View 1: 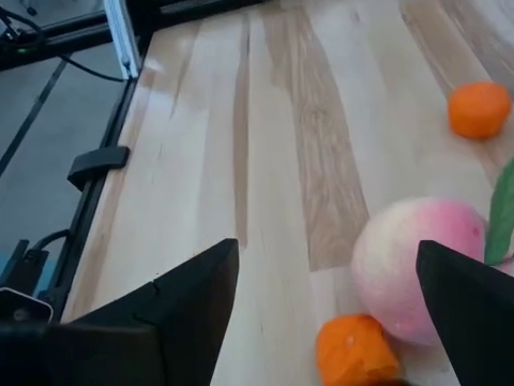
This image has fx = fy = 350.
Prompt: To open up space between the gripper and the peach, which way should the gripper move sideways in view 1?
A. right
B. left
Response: B

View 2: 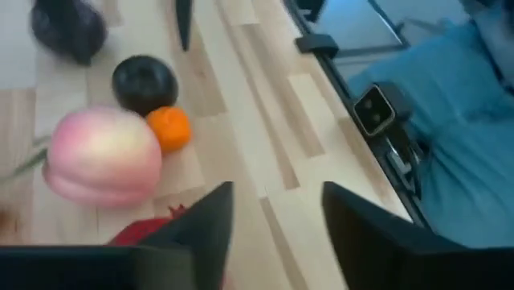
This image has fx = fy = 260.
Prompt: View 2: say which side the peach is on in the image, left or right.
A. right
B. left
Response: B

